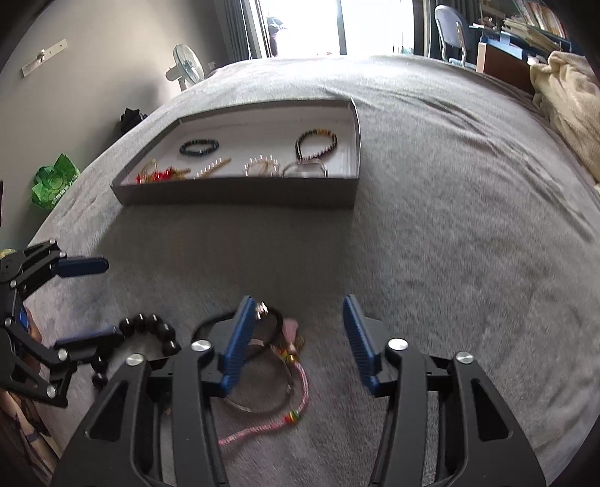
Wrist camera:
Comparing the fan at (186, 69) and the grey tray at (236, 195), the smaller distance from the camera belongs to the grey tray.
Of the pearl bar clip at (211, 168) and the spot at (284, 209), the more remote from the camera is the pearl bar clip at (211, 168).
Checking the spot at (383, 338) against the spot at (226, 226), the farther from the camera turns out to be the spot at (226, 226).
